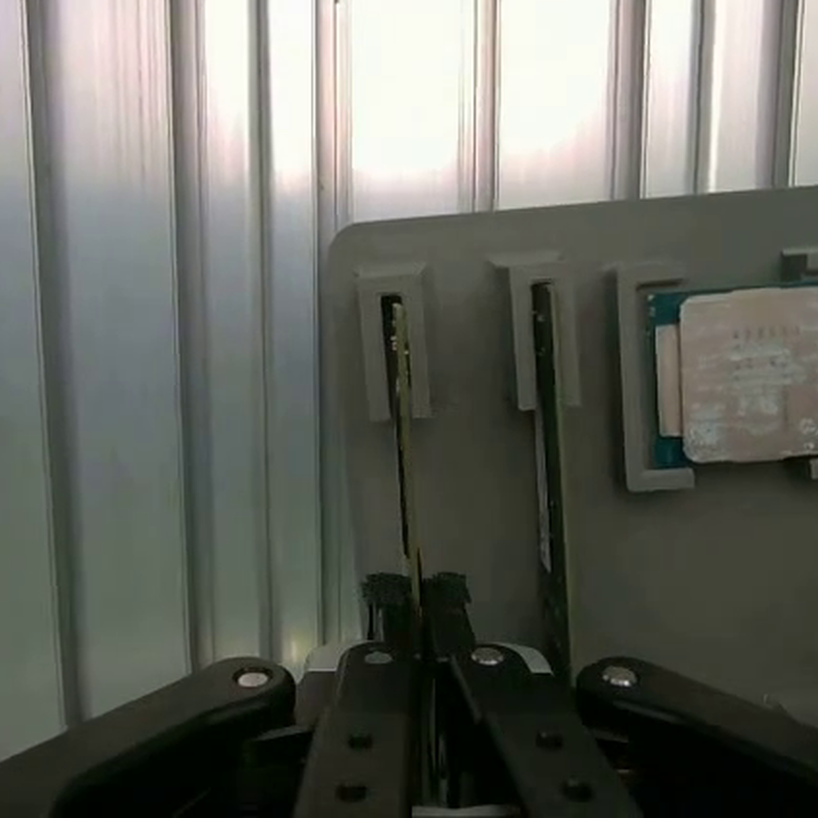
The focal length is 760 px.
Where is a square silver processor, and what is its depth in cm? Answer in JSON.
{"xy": [760, 358], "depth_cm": 18.9}
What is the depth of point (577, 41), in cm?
20.4
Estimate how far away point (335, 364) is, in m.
0.211
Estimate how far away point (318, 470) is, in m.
0.218
